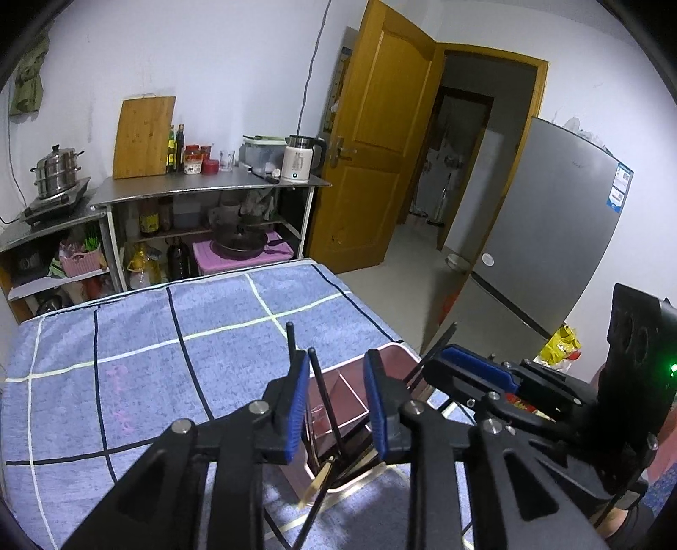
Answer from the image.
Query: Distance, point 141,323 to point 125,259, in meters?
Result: 1.060 m.
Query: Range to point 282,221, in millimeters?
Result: 1572 mm.
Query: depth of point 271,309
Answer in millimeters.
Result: 475 mm.
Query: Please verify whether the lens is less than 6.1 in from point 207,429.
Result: Yes.
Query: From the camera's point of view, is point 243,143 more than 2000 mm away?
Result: No.
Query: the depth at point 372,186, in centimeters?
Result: 164.5 cm.
